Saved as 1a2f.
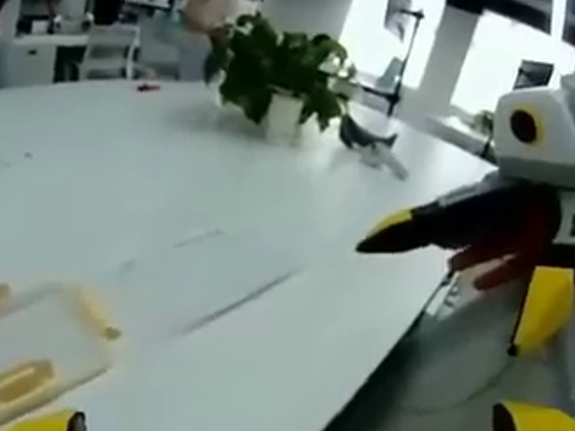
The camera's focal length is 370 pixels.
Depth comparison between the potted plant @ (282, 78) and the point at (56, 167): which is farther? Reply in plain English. Looks like the potted plant @ (282, 78).
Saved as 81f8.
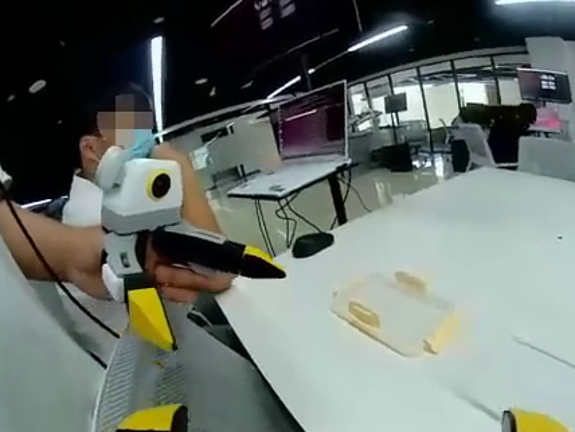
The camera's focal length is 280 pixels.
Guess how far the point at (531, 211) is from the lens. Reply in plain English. Close to 517 millimetres.
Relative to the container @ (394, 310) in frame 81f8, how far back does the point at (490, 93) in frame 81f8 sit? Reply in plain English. 3521 millimetres more distance.
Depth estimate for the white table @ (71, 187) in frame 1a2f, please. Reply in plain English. It's about 463 millimetres away.
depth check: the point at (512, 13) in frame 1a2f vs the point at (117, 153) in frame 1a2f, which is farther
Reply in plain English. The more distant is the point at (512, 13) in frame 1a2f.
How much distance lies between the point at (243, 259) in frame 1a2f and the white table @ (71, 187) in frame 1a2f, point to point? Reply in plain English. Best guess: 273 millimetres.
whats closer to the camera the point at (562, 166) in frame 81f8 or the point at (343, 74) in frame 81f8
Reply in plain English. The point at (562, 166) in frame 81f8, it seems.
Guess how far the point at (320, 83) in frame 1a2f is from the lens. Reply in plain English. Looks like 862 millimetres.
